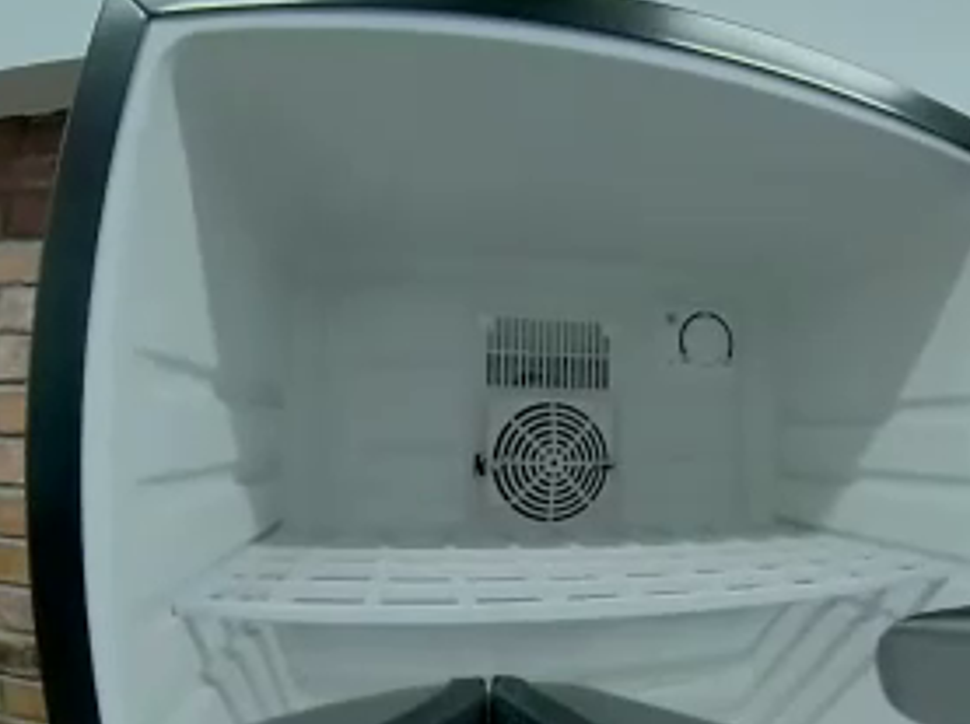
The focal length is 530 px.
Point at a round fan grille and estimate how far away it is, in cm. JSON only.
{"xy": [548, 463], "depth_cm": 36.0}
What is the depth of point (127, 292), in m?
0.142
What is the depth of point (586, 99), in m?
0.180
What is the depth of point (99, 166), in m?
0.134
